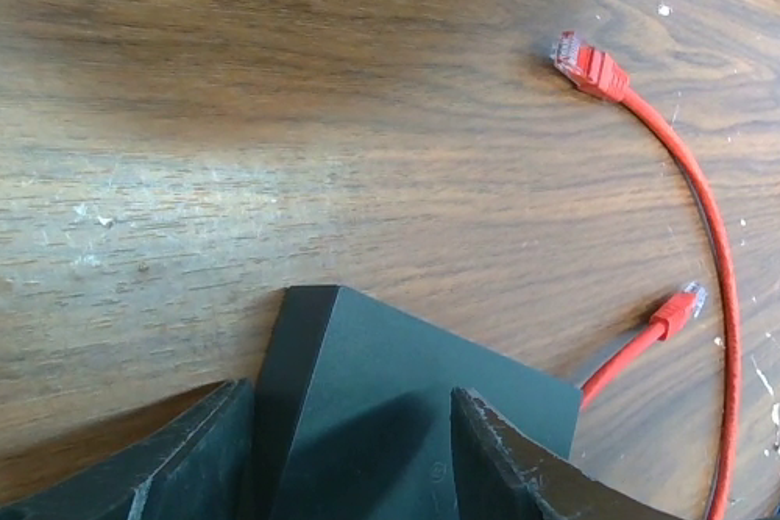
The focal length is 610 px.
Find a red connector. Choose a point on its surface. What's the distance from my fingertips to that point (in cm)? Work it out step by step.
Where the fingertips would meet: pixel (350, 399), depth ≈ 14.8 cm
Red connector: pixel (590, 67), depth ≈ 22.0 cm
Forward = object depth − fingertip depth = 22.0 − 14.8 = 7.2 cm
Right of the fingertips ≈ 8.3 cm
Down from the fingertips ≈ -10.8 cm
Straight-line distance = √(forward² + right² + down²) = √(7.2² + 8.3² + (-10.8)²) = 15.4 cm
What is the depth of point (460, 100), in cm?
19.7
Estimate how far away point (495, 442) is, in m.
0.104
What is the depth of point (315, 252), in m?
0.165
